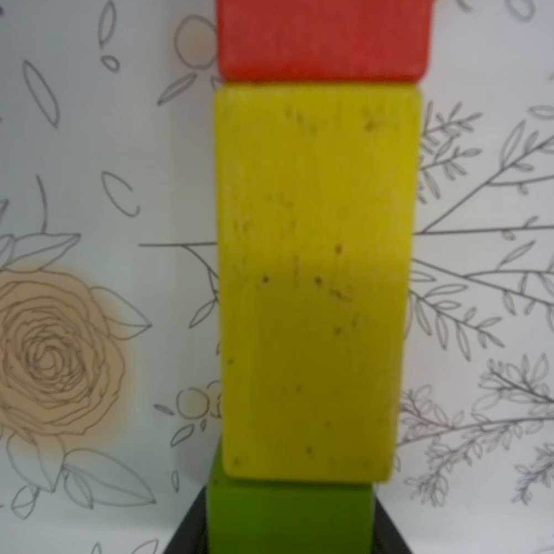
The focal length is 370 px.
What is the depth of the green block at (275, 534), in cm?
6.8
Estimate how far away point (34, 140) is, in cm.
8.2
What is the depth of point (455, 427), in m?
0.093
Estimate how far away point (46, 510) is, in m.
0.102
